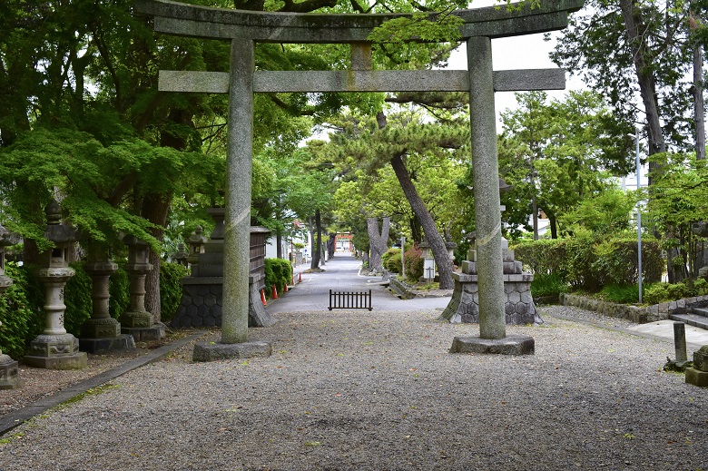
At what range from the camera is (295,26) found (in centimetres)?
857

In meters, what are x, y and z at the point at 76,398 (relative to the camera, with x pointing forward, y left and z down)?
(6.02, 2.57, 1.51)

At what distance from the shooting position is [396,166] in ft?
79.9

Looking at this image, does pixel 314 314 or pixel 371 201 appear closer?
pixel 314 314

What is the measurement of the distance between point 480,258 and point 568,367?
1.78 m

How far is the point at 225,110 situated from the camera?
12891mm

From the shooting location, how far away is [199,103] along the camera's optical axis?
11359 mm

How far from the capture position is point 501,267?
27.7 feet

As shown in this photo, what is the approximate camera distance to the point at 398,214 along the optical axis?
35.6m

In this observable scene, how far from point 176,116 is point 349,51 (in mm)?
3844

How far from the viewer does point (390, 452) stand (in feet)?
13.5

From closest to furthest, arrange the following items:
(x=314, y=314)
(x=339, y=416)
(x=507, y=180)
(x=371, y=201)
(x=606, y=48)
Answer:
(x=339, y=416) < (x=314, y=314) < (x=606, y=48) < (x=507, y=180) < (x=371, y=201)

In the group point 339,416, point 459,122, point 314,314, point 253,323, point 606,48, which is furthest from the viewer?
point 459,122

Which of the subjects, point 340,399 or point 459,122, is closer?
point 340,399

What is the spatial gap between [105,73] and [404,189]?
14.5m

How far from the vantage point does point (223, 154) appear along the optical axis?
1656 centimetres

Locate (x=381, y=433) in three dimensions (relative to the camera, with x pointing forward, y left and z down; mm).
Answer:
(4559, -194, 1390)

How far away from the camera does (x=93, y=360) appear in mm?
8836

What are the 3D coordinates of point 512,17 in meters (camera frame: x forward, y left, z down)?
(8.30, -2.02, -2.78)

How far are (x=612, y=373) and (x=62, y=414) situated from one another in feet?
17.6

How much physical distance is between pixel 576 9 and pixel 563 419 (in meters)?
5.42

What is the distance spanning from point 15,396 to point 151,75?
21.7ft

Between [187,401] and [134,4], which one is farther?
[134,4]
